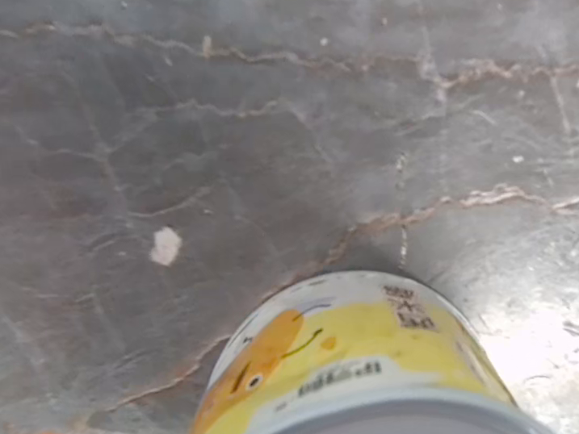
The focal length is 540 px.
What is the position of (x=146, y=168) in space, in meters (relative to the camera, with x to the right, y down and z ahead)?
(-0.030, -0.010, 0.128)

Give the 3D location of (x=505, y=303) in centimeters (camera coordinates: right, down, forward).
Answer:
(5.5, 2.1, 12.9)

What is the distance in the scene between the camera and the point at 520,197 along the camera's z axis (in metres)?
0.12

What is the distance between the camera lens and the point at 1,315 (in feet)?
0.44

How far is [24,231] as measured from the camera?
0.13m

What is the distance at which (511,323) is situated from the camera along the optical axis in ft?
0.42

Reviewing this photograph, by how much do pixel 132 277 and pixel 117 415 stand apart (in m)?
0.03

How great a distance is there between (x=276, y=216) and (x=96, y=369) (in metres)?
0.06

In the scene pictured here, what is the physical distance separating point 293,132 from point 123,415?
0.08 meters

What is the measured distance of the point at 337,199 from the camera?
12.7 centimetres

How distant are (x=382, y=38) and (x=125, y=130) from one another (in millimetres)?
59

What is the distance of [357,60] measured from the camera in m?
0.12

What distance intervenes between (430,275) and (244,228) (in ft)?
0.15

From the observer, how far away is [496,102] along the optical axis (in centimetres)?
12.2

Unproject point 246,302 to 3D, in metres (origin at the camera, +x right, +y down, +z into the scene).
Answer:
(-0.009, 0.019, 0.132)

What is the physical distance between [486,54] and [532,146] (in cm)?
2.3

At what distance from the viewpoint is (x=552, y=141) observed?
122 millimetres

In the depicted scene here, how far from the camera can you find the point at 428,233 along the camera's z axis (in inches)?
5.01
